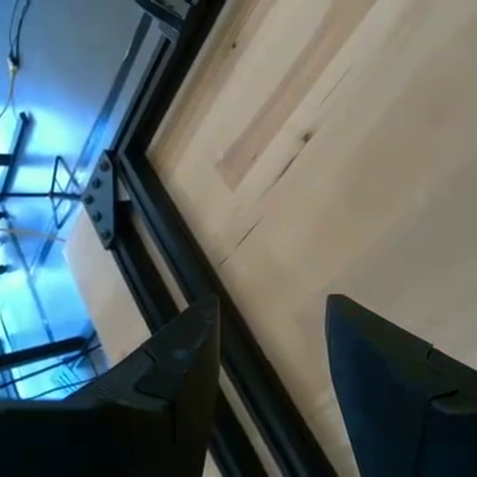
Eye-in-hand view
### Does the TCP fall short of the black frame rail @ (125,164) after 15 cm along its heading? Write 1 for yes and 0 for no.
1

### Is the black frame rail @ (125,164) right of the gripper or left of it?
left

